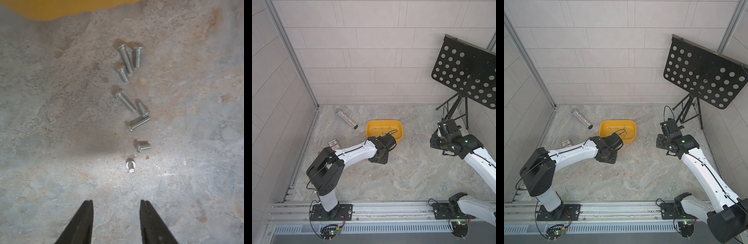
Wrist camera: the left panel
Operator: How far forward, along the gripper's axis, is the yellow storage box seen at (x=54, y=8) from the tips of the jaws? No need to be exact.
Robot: 7 centimeters
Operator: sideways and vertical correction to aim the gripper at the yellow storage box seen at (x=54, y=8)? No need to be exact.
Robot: Left by 5 centimeters, up by 12 centimeters
